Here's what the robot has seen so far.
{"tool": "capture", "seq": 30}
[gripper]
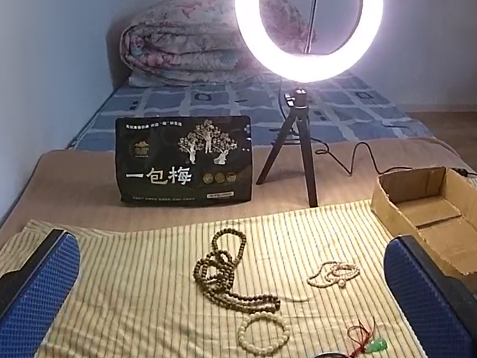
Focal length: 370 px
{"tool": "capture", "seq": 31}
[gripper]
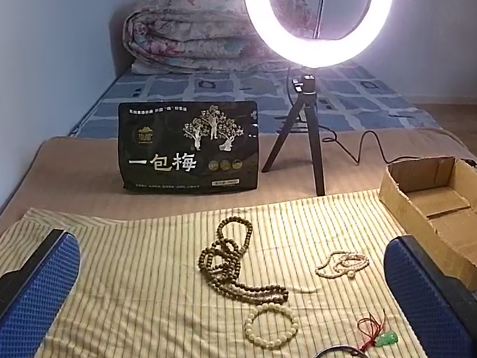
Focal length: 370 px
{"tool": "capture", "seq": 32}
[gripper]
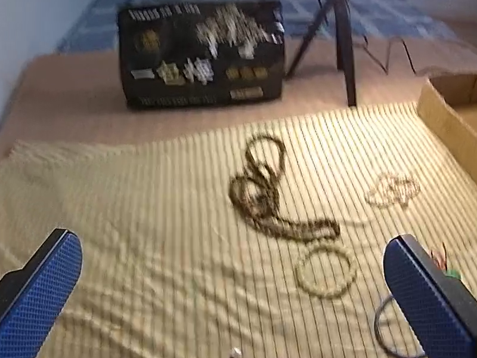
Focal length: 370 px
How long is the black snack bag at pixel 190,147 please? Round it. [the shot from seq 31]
24 cm
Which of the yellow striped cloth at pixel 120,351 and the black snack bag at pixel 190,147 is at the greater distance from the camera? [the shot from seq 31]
the black snack bag
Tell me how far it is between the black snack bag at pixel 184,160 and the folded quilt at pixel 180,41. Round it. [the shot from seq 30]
81 cm
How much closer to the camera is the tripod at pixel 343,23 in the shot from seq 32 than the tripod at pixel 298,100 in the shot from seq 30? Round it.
11 cm
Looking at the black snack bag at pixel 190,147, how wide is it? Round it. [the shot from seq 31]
15 cm
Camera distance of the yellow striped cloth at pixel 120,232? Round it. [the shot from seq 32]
36 cm
